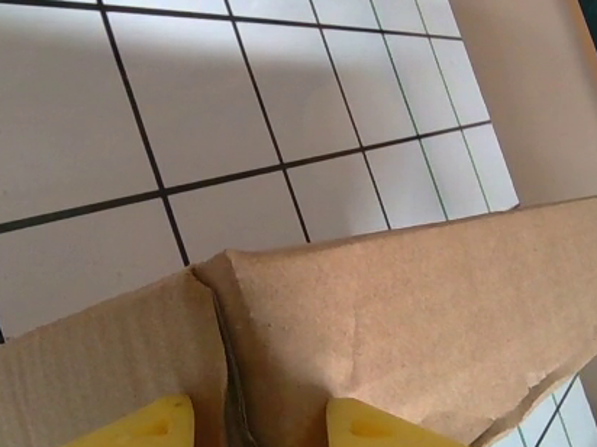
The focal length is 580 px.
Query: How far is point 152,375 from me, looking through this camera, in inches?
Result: 3.9 in.
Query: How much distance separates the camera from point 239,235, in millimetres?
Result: 317 mm.
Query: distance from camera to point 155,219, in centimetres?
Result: 27.6 cm.
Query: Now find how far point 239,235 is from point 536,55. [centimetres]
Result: 52.7 cm.
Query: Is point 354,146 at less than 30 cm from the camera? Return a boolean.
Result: False
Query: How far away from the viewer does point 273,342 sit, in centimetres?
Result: 8.9 cm.
